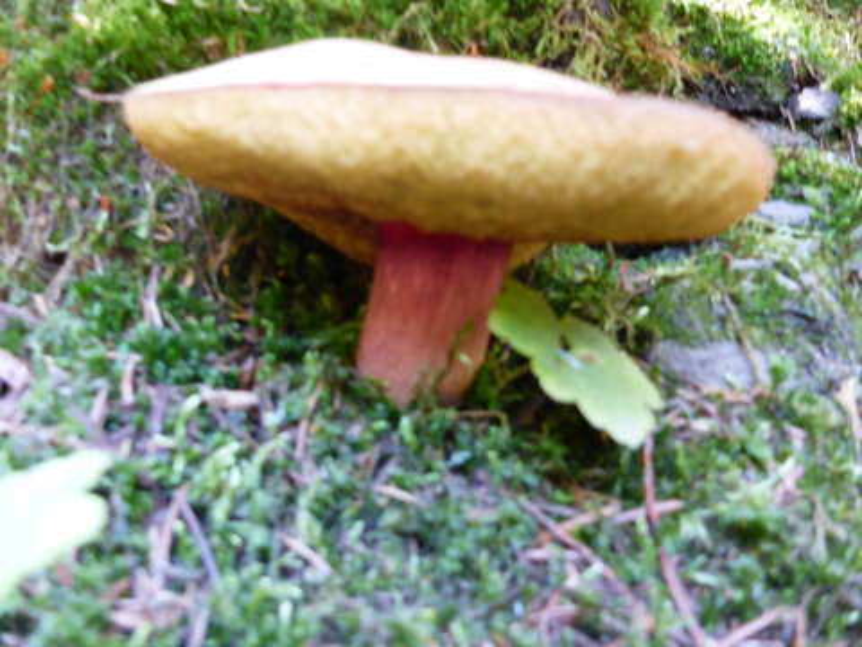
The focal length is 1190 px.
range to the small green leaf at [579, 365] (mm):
196
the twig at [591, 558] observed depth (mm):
182
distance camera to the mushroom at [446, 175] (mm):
164
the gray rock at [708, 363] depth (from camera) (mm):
228
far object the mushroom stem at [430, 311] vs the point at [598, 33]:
point at [598, 33]
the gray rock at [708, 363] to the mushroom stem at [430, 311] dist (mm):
61
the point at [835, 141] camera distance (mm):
299
